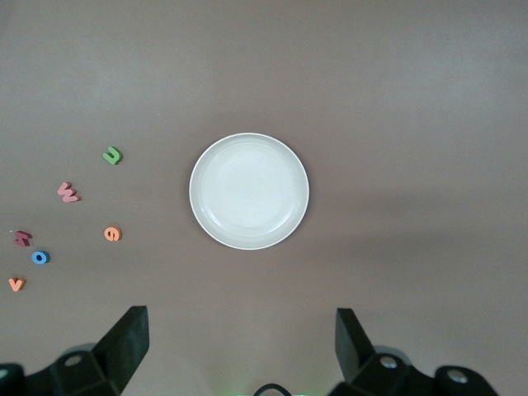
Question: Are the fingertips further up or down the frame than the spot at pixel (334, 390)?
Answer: Up

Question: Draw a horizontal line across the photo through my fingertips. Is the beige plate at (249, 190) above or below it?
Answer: Above

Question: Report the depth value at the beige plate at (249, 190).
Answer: Approximately 54.9 centimetres

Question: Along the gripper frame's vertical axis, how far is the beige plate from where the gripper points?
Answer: Up: 2.9 centimetres

